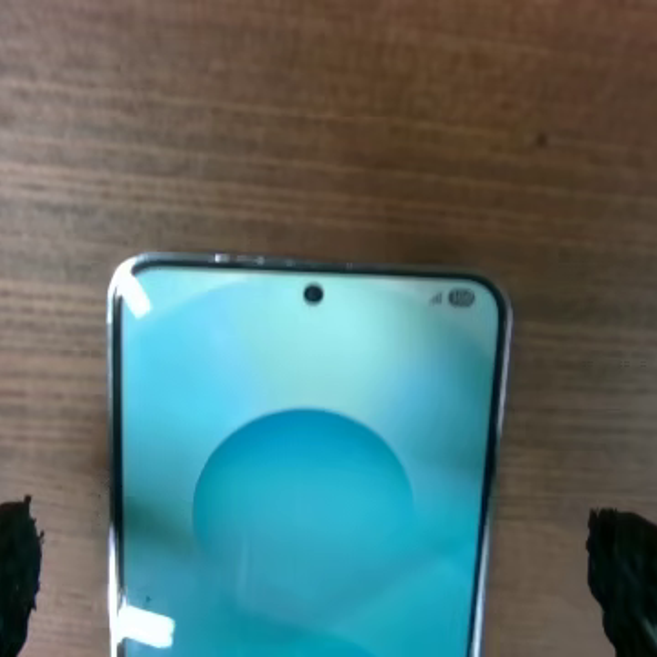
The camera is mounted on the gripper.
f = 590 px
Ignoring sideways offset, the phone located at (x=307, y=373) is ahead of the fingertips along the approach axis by 2.4 cm.
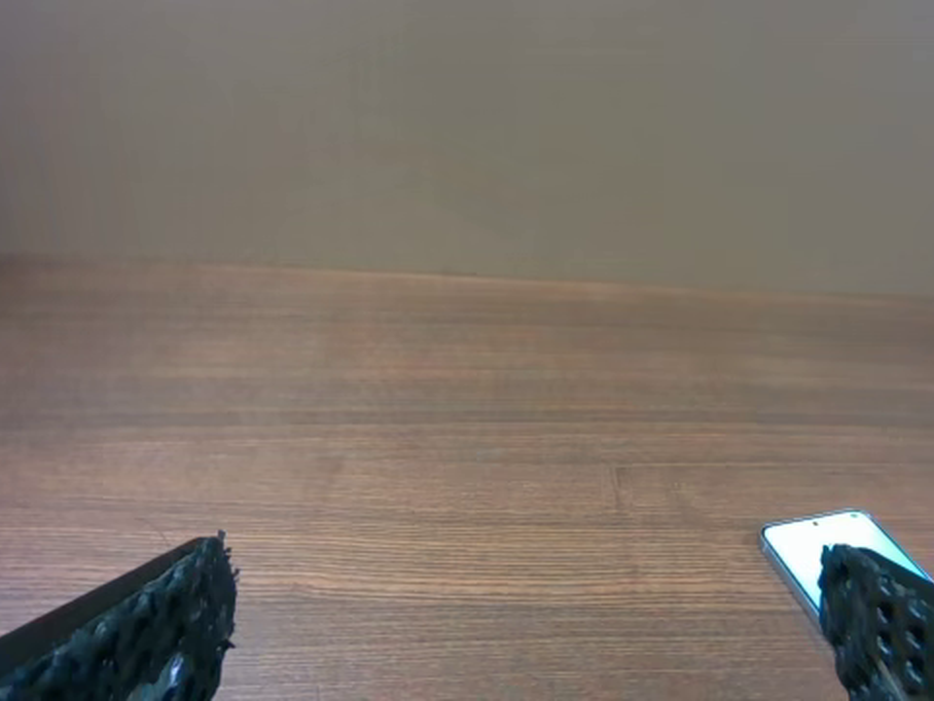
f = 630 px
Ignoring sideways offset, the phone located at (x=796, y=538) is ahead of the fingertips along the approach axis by 18.6 cm.
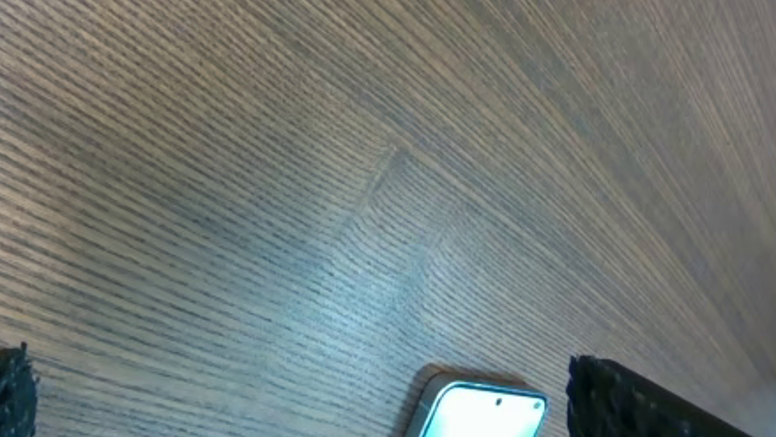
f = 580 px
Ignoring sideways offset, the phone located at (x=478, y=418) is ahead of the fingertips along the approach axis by 8.5 cm.
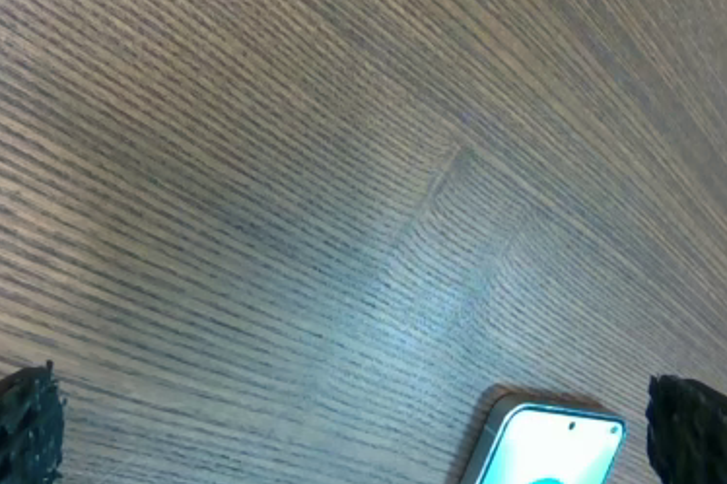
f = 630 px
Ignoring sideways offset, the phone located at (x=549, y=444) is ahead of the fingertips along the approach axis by 8.5 cm.
